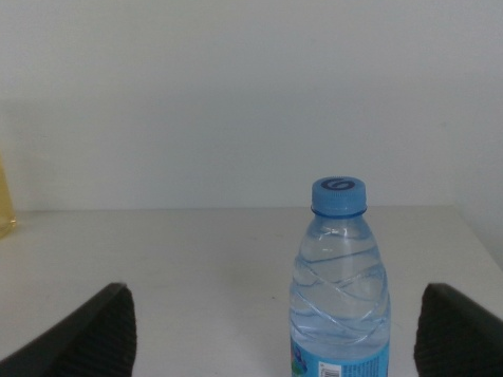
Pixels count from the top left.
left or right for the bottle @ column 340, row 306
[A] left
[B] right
[B] right

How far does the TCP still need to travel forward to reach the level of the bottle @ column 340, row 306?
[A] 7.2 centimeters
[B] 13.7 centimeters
[B] 13.7 centimeters

